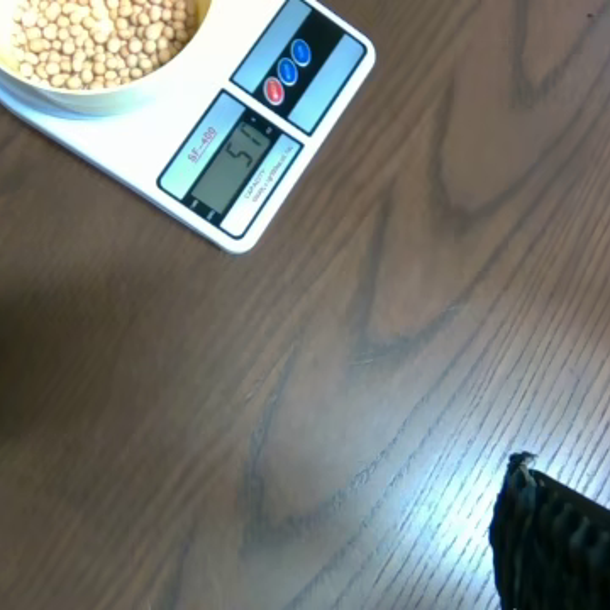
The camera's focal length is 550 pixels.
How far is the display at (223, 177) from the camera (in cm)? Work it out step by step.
Actual span: about 5.2 cm
Edge pixels: (204, 204), (258, 130)
Span in pixels = sqrt((258 - 204)^2 + (204 - 130)^2) = 92 px
Distance = focal length * actual span / span in pixels = 550 * 5.2 / 92 = 31.1 cm
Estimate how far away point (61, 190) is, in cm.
31.3
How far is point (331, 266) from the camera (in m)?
0.313
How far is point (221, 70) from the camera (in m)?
0.306
